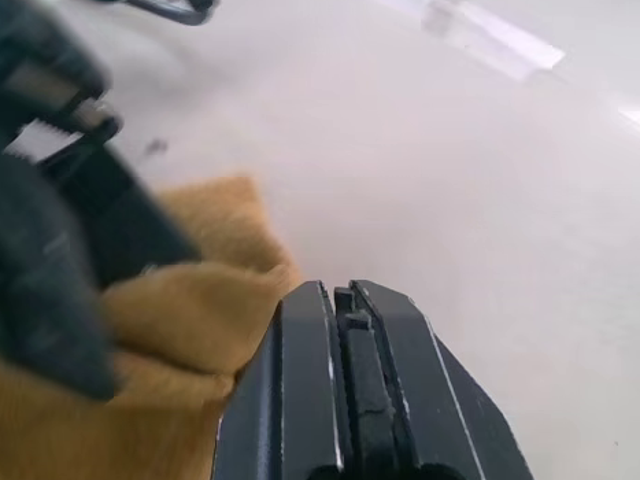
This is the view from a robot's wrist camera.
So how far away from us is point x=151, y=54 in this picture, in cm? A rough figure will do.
The depth is 24 centimeters.
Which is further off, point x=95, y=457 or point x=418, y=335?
Point x=95, y=457 is further.
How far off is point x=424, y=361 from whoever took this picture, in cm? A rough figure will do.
I'd estimate 7 centimeters.
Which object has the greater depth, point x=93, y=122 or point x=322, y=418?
Point x=93, y=122 is more distant.
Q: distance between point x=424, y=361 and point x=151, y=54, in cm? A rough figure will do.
Estimated: 21 centimeters.
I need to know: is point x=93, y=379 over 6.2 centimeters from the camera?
yes
